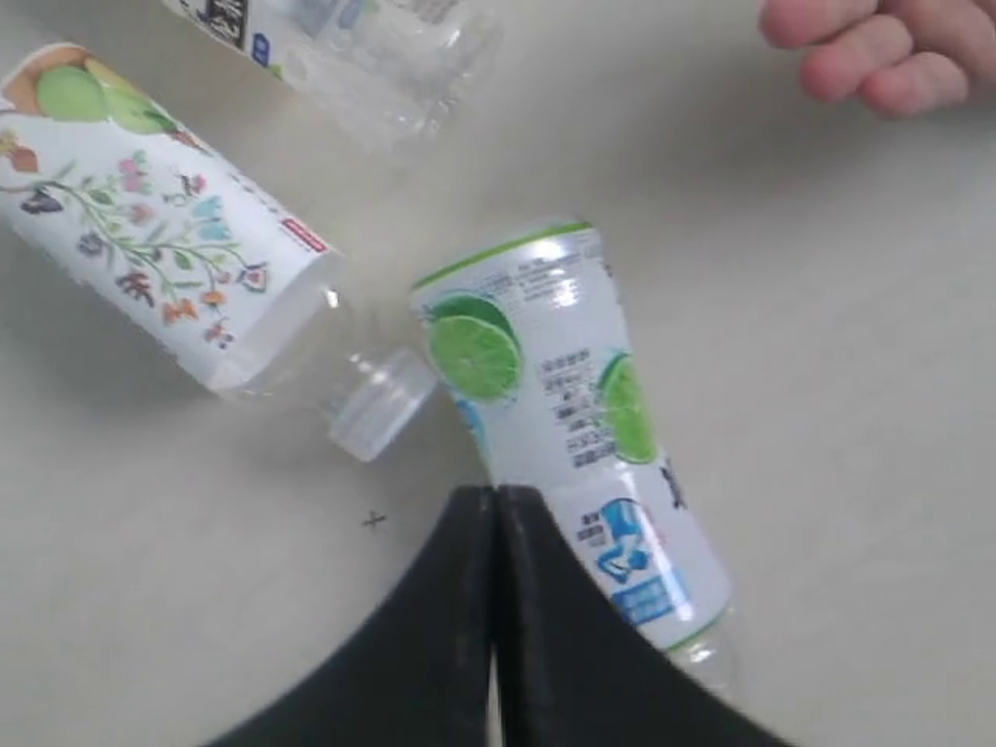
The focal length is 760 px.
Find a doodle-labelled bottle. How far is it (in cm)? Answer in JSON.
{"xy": [147, 217], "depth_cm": 24.1}
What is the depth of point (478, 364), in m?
0.24
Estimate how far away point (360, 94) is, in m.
0.26
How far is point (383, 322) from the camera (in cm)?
30.4
